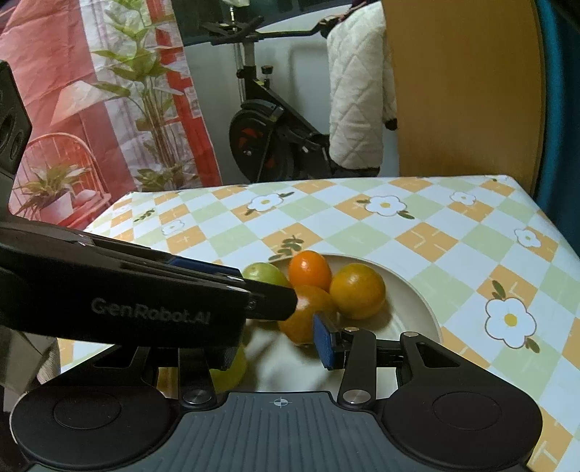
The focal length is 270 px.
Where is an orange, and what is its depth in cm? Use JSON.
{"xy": [357, 289], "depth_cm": 18.4}
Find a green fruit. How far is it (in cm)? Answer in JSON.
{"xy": [266, 272], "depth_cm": 20.8}
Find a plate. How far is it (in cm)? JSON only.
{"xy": [278, 366], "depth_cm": 18.9}
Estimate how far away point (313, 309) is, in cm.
17.7
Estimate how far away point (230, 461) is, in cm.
3.9
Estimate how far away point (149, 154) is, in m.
0.933
